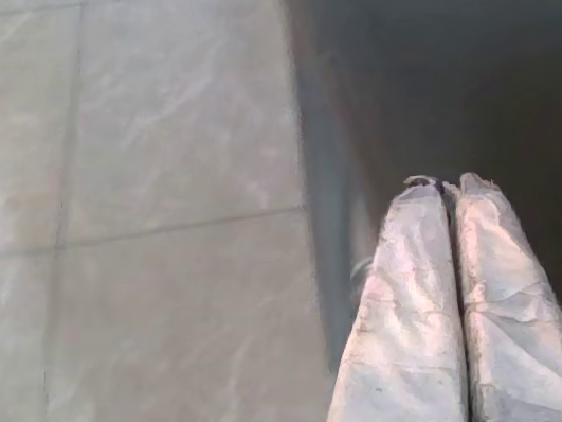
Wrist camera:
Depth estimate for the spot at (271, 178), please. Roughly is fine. 110 cm
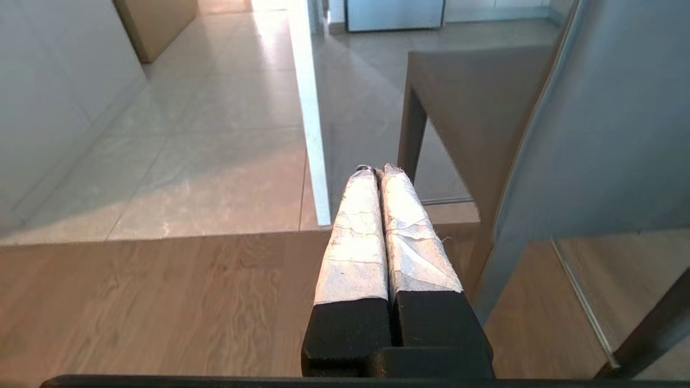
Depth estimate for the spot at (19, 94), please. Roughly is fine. 118 cm
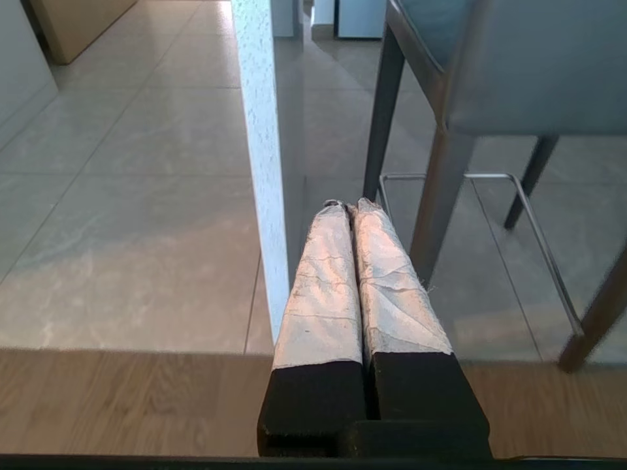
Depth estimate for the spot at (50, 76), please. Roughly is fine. 166 cm
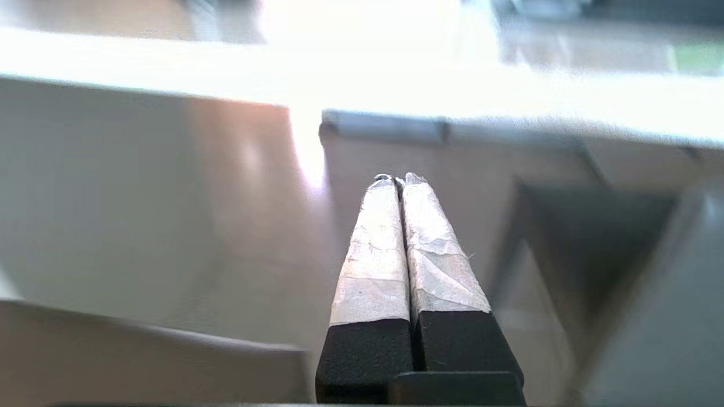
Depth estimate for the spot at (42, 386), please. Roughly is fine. 36 cm
